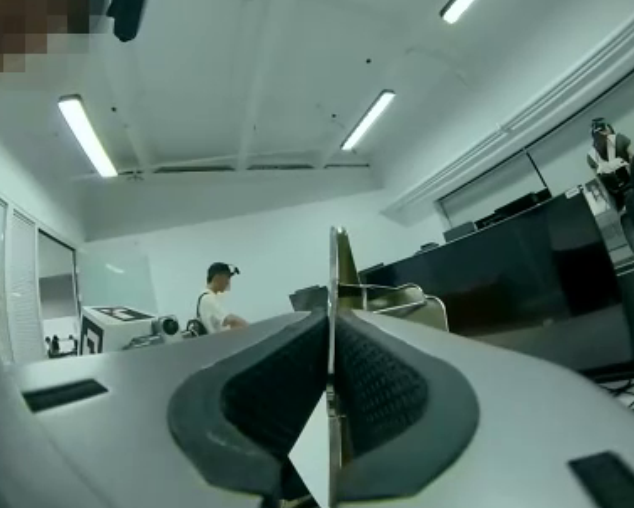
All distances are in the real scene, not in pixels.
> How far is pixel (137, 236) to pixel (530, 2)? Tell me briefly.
20.0 feet
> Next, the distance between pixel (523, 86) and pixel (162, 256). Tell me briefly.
roughly 17.4 feet
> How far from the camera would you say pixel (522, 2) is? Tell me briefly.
Somewhere near 5.0 feet.
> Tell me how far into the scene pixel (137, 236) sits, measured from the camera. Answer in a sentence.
It's about 10.6 feet away.
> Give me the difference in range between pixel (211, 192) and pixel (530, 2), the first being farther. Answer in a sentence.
Depth difference is 7.7 feet.
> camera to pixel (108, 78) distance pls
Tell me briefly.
Depth: 5.6 feet.
